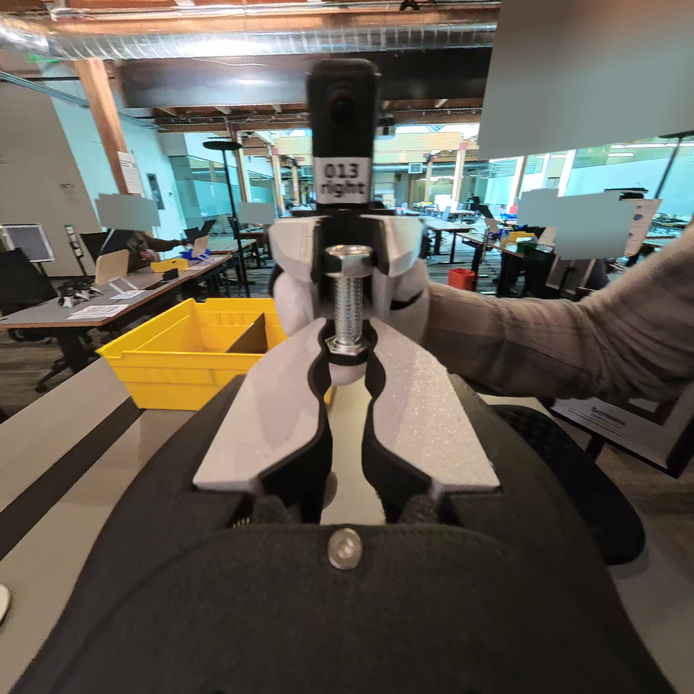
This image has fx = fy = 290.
how far is the bin at column 180, row 353 from the bolt at column 347, row 300 in real life
Use mm.
Answer:
329 mm.
Between the spot at pixel column 491, row 420 and the worktop at column 56, row 432, what's the distance? Use mm.
Answer:
532 mm.
Compute the depth of the worktop at column 56, row 432 in camera coordinates. Use mm.
Answer:
386 mm.
Would the bolt at column 347, row 300 be more than 55 mm from the camera in this shot? Answer yes or no.
Answer:
Yes.
Quick sanity check: the bin at column 180, row 353 more than 700 mm out from the camera? Answer yes or no.
Answer:
No.
How far from the camera would you say the spot at pixel column 185, row 346 is? Use mm.
Answer:
526 mm.
Which one's nearer, the spot at pixel column 109, row 452 or the spot at pixel column 364, row 316?
Answer:
The spot at pixel column 364, row 316.
Which is further into the scene, the spot at pixel column 491, row 420 or the spot at pixel column 678, row 591?
Answer:
The spot at pixel column 678, row 591.
